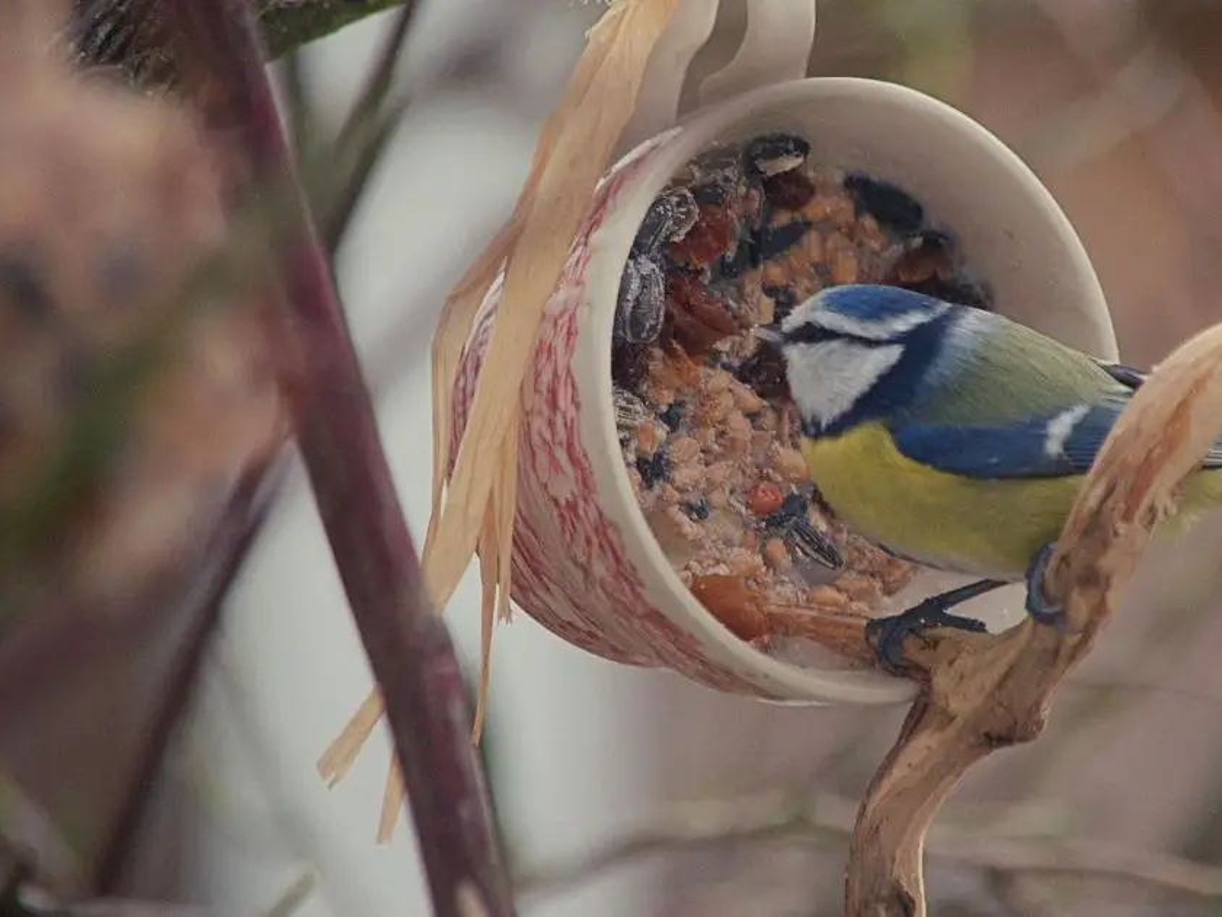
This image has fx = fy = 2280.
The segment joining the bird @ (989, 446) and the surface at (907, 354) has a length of 2 cm.
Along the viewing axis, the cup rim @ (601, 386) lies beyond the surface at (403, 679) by 7 cm.
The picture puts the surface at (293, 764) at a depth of 41 cm.
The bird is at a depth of 36 cm.
